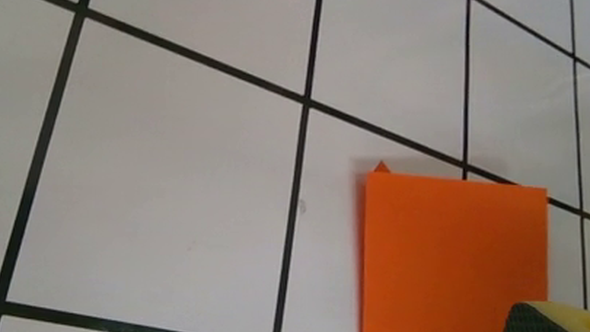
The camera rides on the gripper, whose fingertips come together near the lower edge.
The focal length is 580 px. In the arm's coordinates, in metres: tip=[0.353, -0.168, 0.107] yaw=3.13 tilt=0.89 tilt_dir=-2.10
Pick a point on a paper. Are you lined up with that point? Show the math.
Paper: pixel (452, 275)
Spot straight below the gripper: (54, 306)
Offset right in the image ~ 0.163 m
Offset up in the image ~ 0.010 m
Image right, in the arm's axes = (cos(yaw), sin(yaw)) = (cos(3.13), sin(3.13)) = (-1.000, 0.012)
Image up, in the arm's axes = (-sin(yaw), cos(yaw)) = (-0.012, -1.000)
Move = offset right * image right + offset up * image up = 0.163 * (-1.000, 0.012) + 0.010 * (-0.012, -1.000) = (-0.163, -0.008) m
New position = tip + move = (0.353, -0.168) + (-0.163, -0.008) = (0.190, -0.176) m
Length of the move = sqrt((-0.163)**2 + (-0.008)**2) = 0.163 m
Lined up (within 0.02 m)? 0.163 >= 0.02, so no
